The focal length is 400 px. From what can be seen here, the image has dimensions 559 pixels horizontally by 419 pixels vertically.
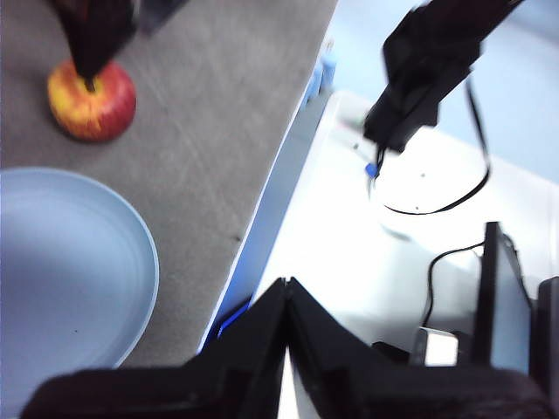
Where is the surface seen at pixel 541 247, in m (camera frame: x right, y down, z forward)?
(0.320, 0.047, 0.499)

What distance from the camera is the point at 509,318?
1.081 feet

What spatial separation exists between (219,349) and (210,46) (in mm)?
477

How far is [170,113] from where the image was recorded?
437 mm

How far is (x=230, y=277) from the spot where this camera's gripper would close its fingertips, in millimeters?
264

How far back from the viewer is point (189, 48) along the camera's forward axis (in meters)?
0.484

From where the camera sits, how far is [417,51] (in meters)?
0.368

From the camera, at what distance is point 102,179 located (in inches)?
15.09

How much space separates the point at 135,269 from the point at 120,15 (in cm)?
20.6

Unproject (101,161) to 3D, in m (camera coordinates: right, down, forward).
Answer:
(-0.181, -0.048, 0.392)

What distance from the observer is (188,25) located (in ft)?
1.636

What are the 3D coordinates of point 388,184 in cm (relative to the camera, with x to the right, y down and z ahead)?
(12.2, -3.0, 47.5)

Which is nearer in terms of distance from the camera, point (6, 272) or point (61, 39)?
point (6, 272)

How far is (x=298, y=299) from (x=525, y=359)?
0.332 meters

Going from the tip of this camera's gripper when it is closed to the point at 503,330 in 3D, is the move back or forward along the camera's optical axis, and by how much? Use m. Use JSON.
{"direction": "forward", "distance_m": 0.187}

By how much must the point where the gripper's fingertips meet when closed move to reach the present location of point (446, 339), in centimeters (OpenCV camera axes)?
(11.7, 6.6, 17.0)

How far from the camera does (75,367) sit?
31.2 centimetres

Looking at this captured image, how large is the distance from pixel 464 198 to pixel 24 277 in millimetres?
472

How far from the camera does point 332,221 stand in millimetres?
435

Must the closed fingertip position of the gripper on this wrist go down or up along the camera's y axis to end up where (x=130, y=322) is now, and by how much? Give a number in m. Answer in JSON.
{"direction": "down", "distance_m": 0.065}

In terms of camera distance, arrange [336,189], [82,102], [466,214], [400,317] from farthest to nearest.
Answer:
[466,214]
[336,189]
[400,317]
[82,102]

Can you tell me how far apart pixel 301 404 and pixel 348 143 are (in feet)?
1.353

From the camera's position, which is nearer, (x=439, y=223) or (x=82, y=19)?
(x=82, y=19)

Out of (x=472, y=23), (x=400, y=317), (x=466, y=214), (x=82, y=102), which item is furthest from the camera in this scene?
(x=466, y=214)

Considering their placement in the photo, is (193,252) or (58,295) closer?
(58,295)

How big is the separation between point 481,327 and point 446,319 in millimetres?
128

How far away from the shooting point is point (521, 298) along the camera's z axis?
0.370 meters
